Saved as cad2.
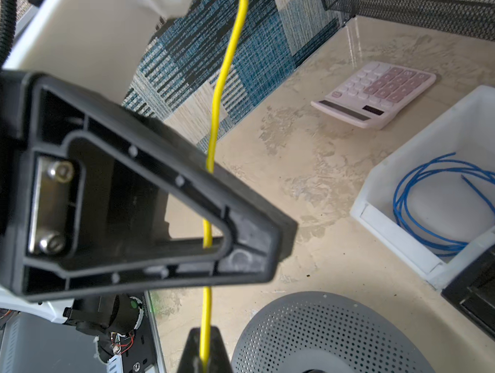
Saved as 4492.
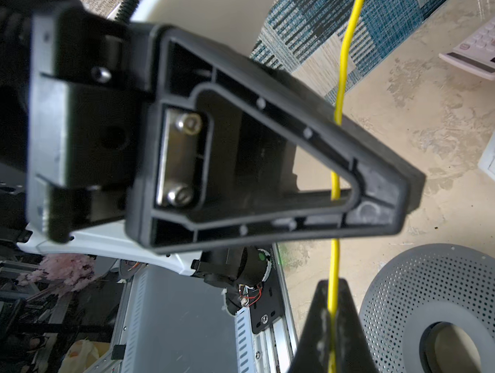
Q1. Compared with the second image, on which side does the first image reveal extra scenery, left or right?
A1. right

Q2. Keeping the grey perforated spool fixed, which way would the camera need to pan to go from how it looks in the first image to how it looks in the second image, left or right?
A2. left

